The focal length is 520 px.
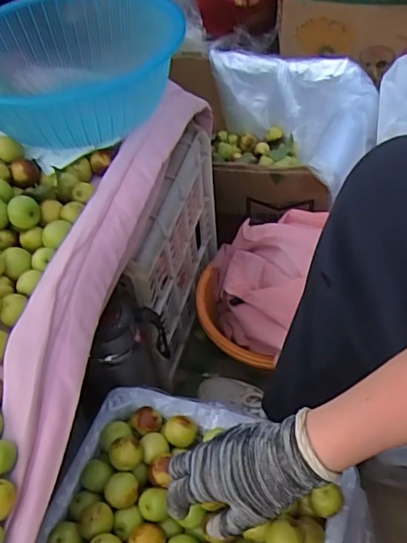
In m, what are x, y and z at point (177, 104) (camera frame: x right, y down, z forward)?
(-0.034, -0.214, 0.696)

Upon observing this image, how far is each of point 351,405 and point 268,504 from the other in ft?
0.32

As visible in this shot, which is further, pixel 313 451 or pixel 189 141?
pixel 189 141

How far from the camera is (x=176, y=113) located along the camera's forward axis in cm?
68.3

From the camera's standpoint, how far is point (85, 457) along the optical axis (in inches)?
21.30

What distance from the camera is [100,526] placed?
1.556 feet

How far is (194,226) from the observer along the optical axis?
83.9 cm

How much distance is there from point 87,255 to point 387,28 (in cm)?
126.0

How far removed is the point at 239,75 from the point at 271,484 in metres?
0.99

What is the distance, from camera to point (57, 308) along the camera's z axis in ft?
1.59

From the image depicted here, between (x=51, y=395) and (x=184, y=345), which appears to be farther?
(x=184, y=345)

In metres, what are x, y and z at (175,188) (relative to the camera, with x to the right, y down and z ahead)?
(-0.038, -0.111, 0.718)

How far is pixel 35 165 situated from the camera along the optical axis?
25.18 inches

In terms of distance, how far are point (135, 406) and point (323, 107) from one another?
2.712ft

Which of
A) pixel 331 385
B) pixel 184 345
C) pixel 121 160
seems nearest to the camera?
pixel 331 385

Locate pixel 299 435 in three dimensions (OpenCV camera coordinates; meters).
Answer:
(0.071, 0.122, 0.375)

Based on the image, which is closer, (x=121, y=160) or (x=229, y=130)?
(x=121, y=160)

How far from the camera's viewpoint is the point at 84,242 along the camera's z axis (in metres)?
0.54

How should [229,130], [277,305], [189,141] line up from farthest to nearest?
[229,130] → [189,141] → [277,305]

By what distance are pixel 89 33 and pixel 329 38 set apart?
938 mm

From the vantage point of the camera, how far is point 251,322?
0.74 meters

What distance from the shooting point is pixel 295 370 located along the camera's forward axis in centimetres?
62.6

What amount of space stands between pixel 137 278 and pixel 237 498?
31.3 cm
